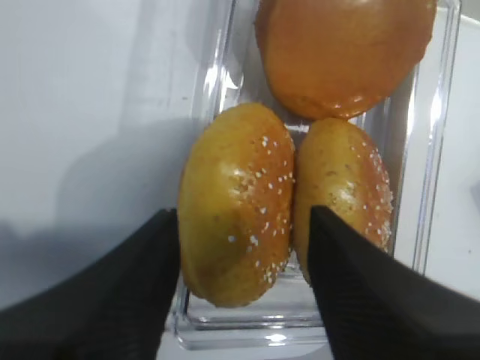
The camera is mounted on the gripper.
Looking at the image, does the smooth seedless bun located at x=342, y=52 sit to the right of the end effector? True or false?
true
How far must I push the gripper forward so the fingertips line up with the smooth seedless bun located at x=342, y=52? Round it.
0.10 metres
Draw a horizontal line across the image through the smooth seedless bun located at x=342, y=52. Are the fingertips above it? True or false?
false
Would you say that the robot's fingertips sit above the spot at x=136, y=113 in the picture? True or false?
false
